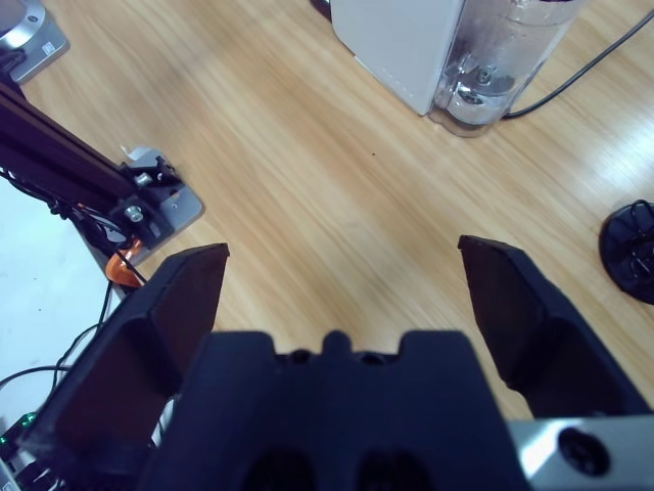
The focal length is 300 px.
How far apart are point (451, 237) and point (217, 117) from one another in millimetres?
325

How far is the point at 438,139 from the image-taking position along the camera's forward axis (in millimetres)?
360

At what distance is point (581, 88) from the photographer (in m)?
0.363

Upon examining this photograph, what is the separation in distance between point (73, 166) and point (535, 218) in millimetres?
455

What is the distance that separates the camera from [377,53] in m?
0.351

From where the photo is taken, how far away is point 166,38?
0.424m

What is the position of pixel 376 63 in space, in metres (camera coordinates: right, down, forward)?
(0.050, -0.237, 0.366)

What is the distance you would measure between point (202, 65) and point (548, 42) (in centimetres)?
39.9

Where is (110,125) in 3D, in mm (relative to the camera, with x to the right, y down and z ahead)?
(-297, -178, 397)

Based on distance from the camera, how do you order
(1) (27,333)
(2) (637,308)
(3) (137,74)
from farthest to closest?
(3) (137,74)
(1) (27,333)
(2) (637,308)

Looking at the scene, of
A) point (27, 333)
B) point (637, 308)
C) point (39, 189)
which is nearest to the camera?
point (39, 189)

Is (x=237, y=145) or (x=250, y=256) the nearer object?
(x=250, y=256)

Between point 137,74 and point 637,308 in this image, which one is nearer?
point 637,308

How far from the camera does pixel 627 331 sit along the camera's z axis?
0.980 feet

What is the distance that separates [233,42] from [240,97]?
93mm

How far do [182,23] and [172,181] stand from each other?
26.5 centimetres

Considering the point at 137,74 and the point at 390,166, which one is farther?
the point at 137,74

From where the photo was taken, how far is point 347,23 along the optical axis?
0.359 meters

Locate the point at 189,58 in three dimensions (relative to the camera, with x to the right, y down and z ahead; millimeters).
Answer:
(-200, -276, 413)

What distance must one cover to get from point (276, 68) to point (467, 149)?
267 millimetres

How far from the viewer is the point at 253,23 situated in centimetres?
41.9

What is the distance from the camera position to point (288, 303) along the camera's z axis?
328 mm

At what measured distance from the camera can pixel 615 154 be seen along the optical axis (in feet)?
1.120
